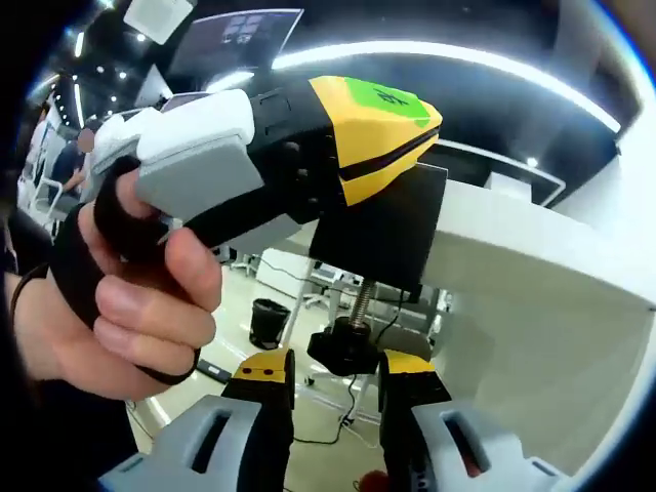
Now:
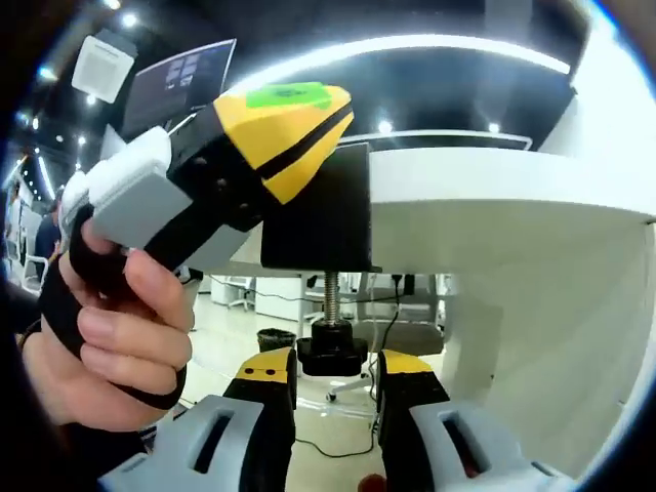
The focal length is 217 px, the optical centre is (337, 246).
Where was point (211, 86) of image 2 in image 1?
[267, 50]
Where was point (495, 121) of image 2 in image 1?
[535, 156]
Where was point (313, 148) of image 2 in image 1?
[397, 161]
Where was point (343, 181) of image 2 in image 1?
[414, 200]
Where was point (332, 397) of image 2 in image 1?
[310, 381]
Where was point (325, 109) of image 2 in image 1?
[421, 127]
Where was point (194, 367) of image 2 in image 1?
hidden
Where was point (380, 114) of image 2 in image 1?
hidden
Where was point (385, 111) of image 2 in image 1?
hidden
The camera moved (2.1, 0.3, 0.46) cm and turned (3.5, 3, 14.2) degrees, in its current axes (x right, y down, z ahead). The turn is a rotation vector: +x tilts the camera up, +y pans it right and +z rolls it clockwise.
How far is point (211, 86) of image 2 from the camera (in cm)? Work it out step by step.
Match in image 1: (267, 50)
Lens distortion: too large to triangulate
Depth ≈ 56.1 cm
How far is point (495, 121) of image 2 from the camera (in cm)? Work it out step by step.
Match in image 1: (535, 156)
Lens distortion: too large to triangulate
Depth ≈ 222.8 cm
